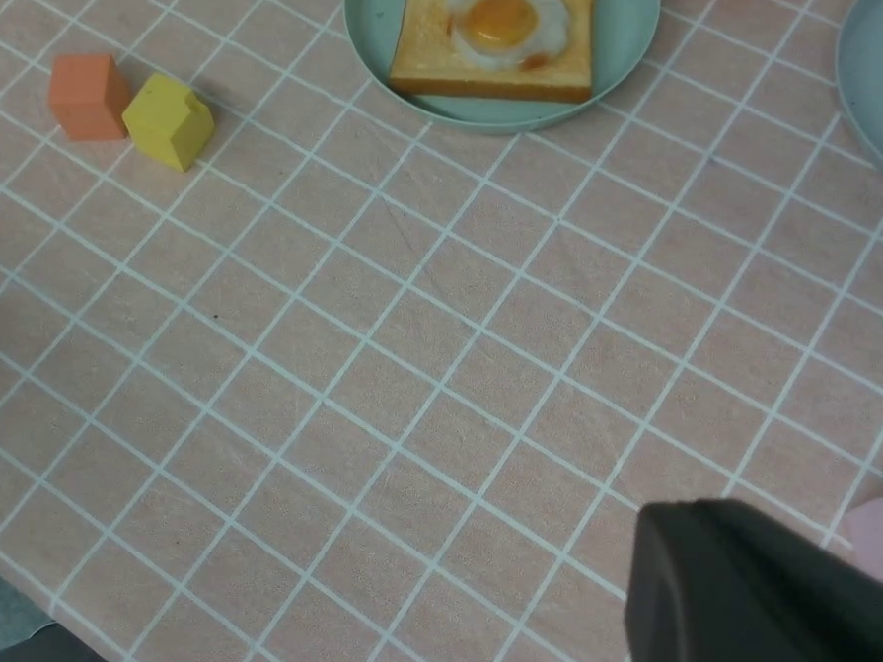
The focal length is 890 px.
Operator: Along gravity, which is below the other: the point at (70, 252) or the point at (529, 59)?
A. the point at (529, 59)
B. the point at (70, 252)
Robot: B
